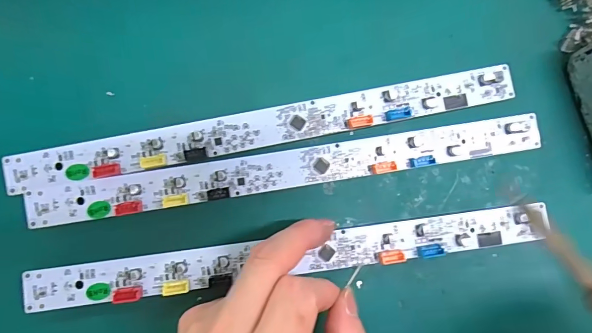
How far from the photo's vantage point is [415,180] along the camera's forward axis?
0.762 ft

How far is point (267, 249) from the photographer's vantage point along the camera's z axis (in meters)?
0.177

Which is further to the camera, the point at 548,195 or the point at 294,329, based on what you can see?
the point at 548,195

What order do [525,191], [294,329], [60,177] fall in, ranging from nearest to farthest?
[294,329] < [60,177] < [525,191]

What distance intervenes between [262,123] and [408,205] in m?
0.100

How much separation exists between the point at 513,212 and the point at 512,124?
0.052 m

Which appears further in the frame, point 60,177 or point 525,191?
point 525,191

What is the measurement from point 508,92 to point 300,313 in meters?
0.179

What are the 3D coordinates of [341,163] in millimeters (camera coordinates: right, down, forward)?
(26, -2, 218)

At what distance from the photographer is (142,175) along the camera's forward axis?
0.686 ft

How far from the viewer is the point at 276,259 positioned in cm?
17.6

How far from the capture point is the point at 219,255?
0.208 metres

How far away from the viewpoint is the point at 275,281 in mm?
171

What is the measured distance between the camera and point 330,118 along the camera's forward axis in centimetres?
22.0

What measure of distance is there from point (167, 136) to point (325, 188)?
96mm

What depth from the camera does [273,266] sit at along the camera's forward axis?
174mm

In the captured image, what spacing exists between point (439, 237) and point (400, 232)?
0.023m

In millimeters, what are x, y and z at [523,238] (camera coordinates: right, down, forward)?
(133, 42, 223)

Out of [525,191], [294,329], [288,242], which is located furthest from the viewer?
[525,191]

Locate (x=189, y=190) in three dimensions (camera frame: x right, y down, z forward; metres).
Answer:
(-0.058, 0.013, 0.210)

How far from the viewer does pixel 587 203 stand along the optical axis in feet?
0.786

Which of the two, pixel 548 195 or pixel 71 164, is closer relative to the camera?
pixel 71 164

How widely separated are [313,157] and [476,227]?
10.3 cm
